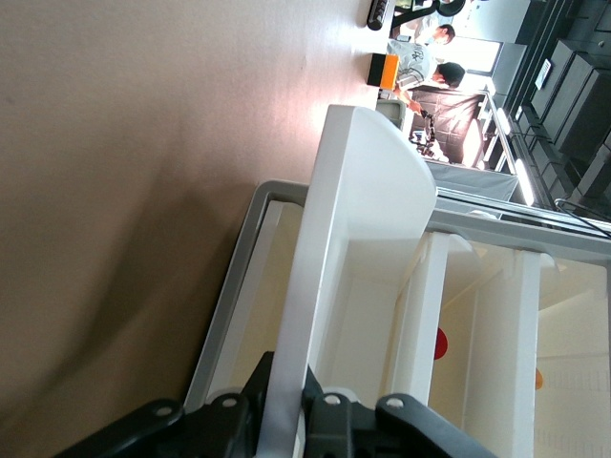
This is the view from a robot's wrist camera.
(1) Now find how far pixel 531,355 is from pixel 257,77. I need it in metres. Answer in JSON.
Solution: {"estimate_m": 0.267}
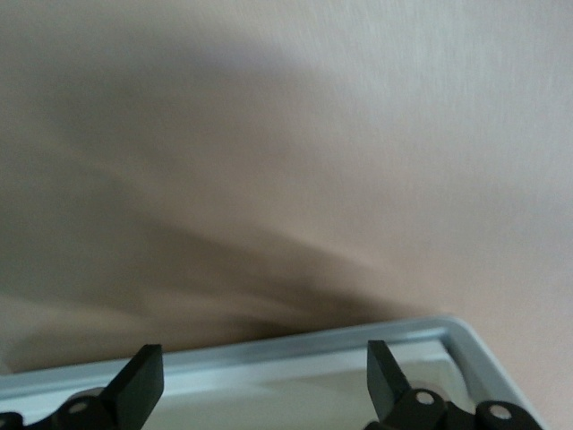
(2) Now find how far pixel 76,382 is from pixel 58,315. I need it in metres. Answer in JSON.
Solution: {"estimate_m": 0.037}
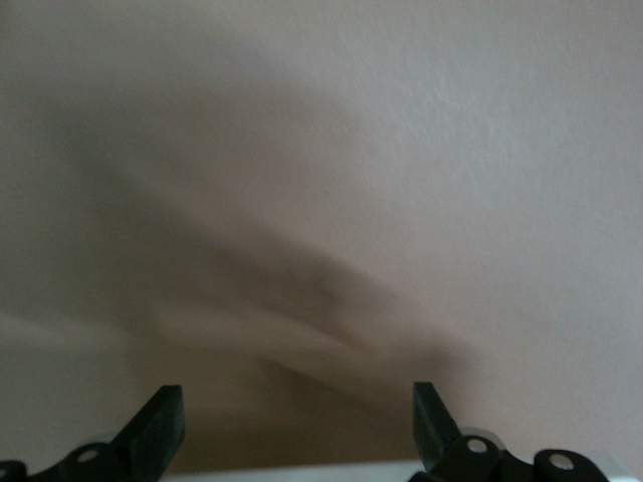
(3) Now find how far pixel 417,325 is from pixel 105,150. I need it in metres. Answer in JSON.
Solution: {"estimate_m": 0.165}
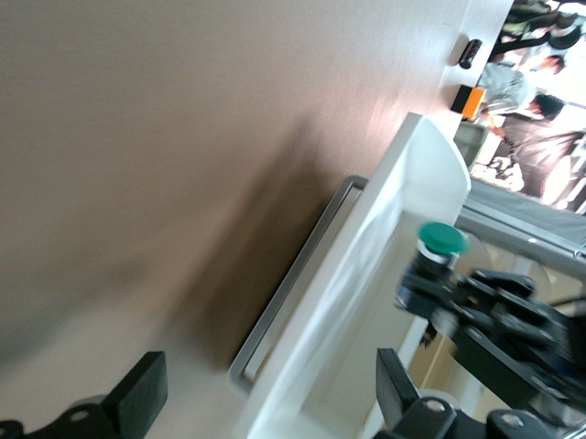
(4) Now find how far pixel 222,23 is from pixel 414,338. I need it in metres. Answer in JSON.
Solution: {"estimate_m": 0.323}
